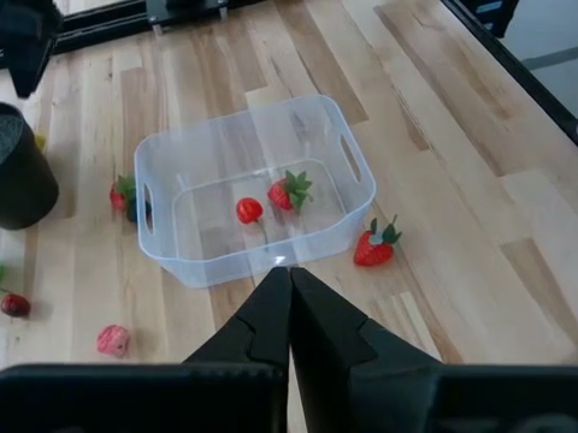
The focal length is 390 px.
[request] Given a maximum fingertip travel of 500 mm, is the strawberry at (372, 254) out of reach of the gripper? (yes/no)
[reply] no
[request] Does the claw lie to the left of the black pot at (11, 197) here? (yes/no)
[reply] no
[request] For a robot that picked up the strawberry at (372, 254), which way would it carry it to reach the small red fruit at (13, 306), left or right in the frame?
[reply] left
